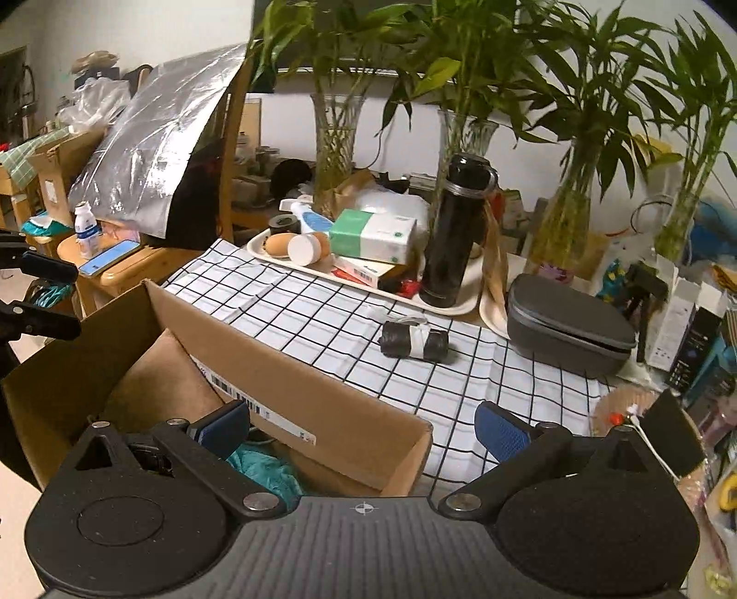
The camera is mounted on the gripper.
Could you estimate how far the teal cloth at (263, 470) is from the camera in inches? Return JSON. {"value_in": 8.4}
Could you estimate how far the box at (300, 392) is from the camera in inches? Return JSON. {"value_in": 8.2}
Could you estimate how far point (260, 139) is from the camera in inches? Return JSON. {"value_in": 50.7}
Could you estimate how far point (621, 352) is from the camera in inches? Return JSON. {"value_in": 15.2}
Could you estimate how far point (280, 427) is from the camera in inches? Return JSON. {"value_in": 9.3}
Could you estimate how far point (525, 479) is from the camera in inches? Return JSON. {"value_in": 2.4}
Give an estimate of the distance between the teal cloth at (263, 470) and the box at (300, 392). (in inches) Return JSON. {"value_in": 2.5}
